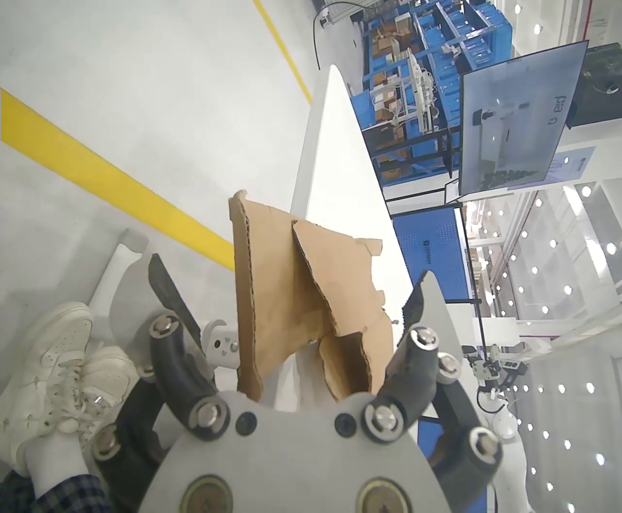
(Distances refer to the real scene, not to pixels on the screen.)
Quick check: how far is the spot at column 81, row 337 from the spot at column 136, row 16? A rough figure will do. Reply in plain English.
It's about 0.95 m.
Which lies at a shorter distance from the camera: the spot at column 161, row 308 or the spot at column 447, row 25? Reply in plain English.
The spot at column 161, row 308, it seems.
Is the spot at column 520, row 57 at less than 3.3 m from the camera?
Yes.
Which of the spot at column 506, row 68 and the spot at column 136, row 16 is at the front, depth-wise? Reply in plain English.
It's the spot at column 136, row 16.
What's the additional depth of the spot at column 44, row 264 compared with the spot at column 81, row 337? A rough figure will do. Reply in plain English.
The spot at column 44, row 264 is farther by 0.09 m.
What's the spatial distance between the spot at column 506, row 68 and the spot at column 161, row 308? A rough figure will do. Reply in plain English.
Roughly 2.42 m in a straight line.
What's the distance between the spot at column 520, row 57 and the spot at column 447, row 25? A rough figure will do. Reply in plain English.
roughly 3.01 m
